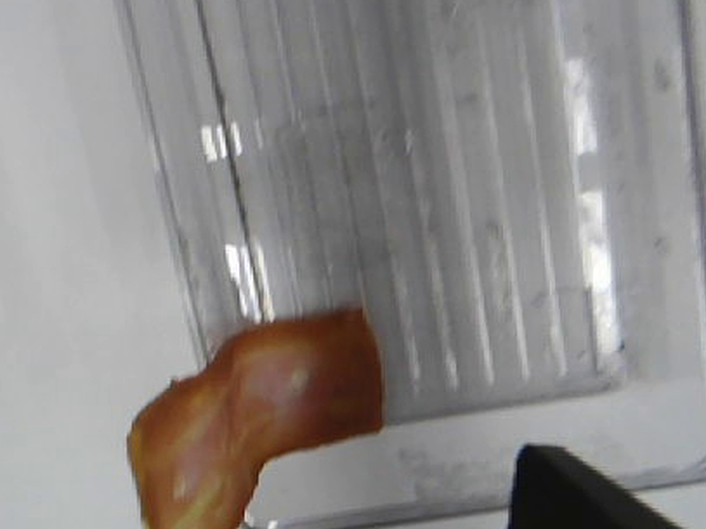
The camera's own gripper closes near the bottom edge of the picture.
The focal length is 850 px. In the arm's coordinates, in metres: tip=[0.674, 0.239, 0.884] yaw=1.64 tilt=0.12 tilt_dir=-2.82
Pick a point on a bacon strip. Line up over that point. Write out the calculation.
Bacon strip: at (294, 384)
Spot straight below the gripper: (253, 268)
Offset right in the image ≈ 0.014 m
Offset up in the image ≈ -0.034 m
Image right, in the arm's axes = (cos(yaw), sin(yaw)) = (cos(1.64), sin(1.64)) = (-0.069, 0.998)
Image up, in the arm's axes = (-sin(yaw), cos(yaw)) = (-0.998, -0.069)
Move = offset right × image right + offset up × image up = 0.014 × (-0.069, 0.998) + (-0.034) × (-0.998, -0.069) = (0.033, 0.016) m
Goal = tip + move = (0.674, 0.239) + (0.033, 0.016) = (0.707, 0.255) m
Distance to move = √(0.033² + 0.016²) = 0.037 m
Lined up before moving (within 0.02 m)? 0.037 ≥ 0.02, so no
